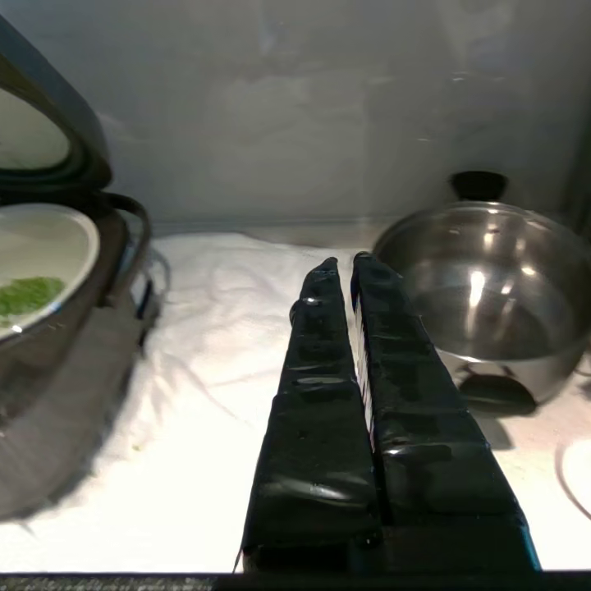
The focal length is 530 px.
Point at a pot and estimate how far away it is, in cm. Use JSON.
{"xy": [497, 269], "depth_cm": 64.7}
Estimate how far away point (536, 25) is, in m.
0.573
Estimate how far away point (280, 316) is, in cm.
66.6
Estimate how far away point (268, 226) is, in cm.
77.8
